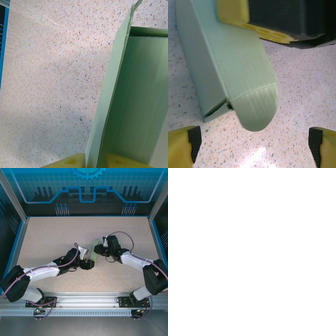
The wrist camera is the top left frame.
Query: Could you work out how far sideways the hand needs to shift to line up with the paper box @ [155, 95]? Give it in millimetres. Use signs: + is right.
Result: 30
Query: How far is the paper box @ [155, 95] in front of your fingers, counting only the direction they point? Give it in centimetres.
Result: 0.7
